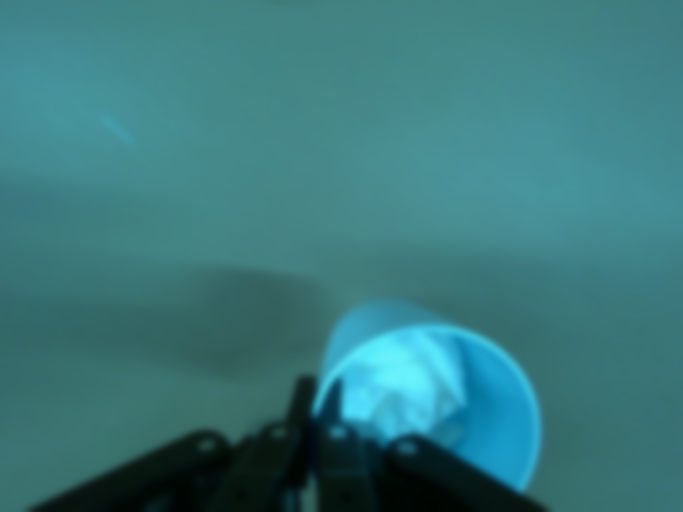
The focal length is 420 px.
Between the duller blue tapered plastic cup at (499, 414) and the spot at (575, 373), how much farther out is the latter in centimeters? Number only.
16.2
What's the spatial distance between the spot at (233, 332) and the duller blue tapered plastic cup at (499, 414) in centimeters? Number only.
18.4
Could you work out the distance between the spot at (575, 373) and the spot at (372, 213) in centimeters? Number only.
21.3
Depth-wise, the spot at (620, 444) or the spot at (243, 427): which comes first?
spot at (243, 427)
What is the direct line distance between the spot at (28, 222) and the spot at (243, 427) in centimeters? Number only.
19.6
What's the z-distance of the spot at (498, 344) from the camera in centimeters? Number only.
31.7
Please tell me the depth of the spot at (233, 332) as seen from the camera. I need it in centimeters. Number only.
28.6
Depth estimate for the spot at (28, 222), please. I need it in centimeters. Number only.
25.5
